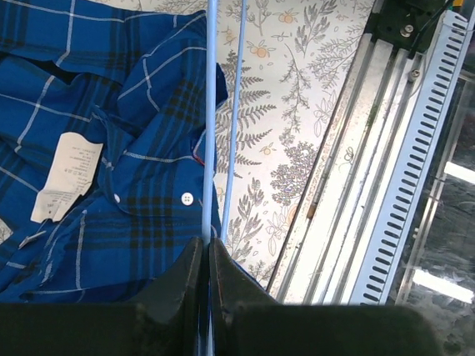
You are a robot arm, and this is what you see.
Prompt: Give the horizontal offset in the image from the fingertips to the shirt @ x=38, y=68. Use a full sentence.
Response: Measured left/right from the fingertips, the shirt sits 16.7 centimetres left.

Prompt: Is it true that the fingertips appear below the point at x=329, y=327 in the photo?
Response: No.

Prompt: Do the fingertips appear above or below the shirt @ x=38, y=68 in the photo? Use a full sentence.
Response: The fingertips appear below the shirt @ x=38, y=68 in the photo.

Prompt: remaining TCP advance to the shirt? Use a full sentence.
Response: The remaining forward travel before the fingers are even with the shirt is 22.2 centimetres.

